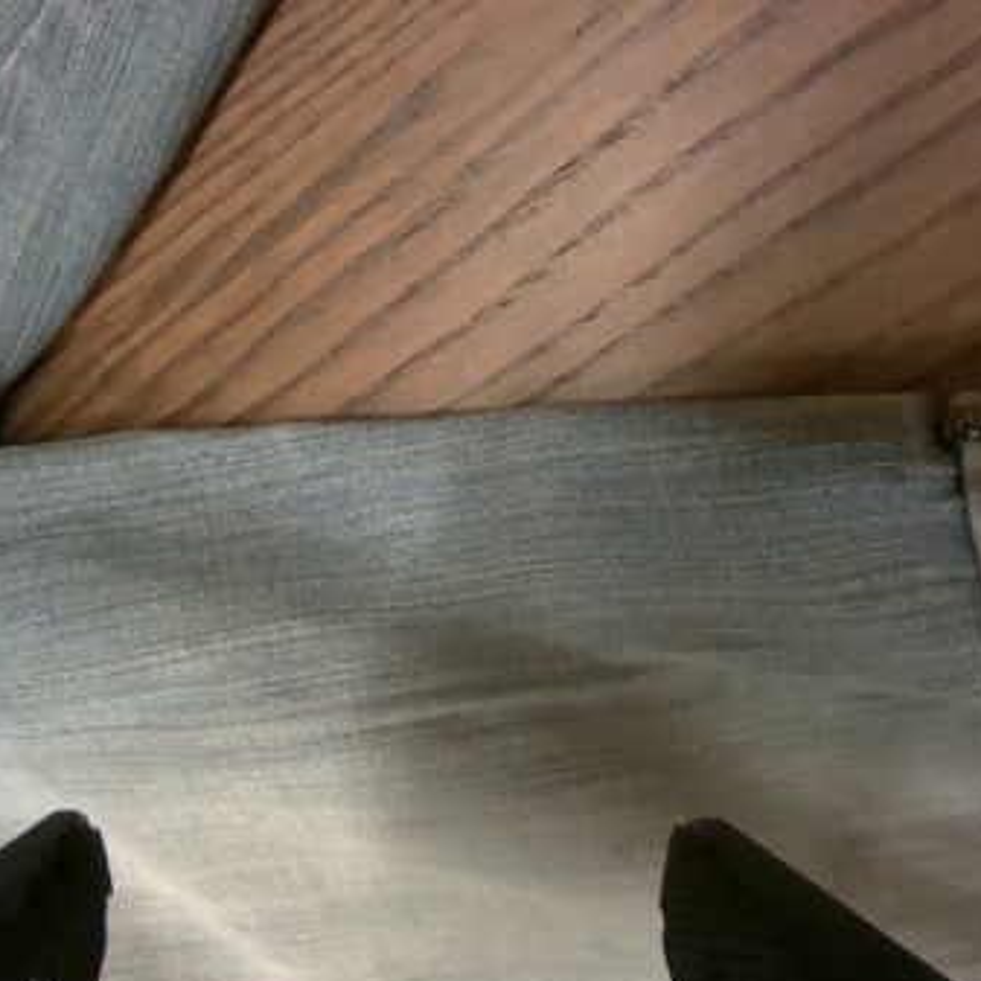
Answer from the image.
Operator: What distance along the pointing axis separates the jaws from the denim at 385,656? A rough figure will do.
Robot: Approximately 4 inches.
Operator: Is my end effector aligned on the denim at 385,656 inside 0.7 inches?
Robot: No.
